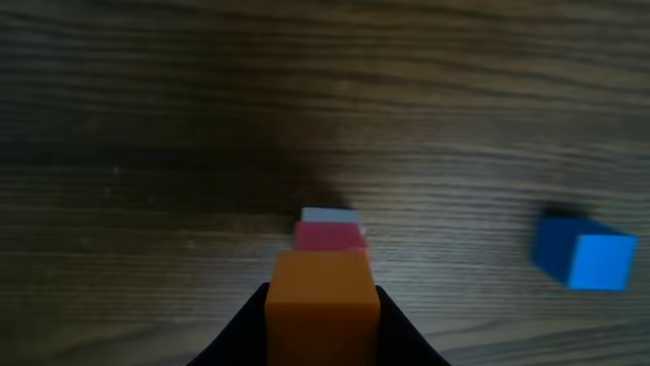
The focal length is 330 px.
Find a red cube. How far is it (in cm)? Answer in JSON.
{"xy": [330, 235], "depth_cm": 11.9}
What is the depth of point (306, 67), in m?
0.15
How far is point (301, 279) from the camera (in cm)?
8.4
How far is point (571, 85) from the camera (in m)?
0.16
